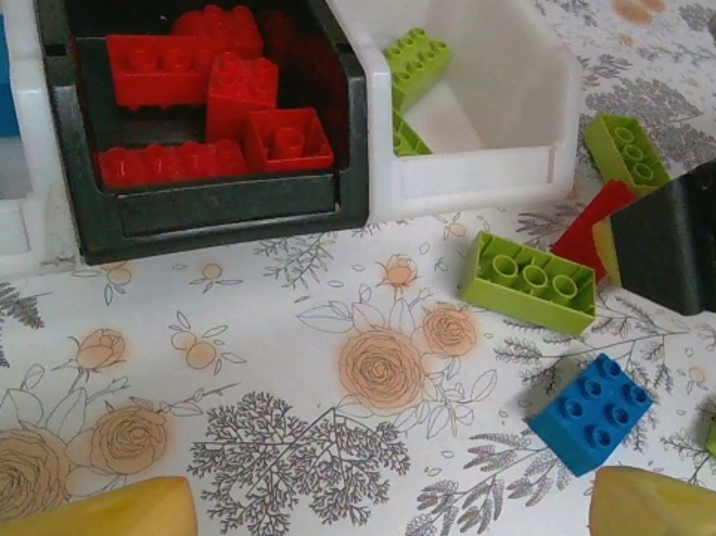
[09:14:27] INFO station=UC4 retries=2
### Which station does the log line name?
UC4

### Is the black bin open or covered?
The black bin is open at the top.

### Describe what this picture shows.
Toy building bricks are sorted into black and white bins, with a few more lying loose on a flower-patterned surface.

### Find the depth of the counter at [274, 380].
244 millimetres

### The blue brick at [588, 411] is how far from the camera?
246 millimetres

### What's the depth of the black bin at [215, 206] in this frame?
241 millimetres

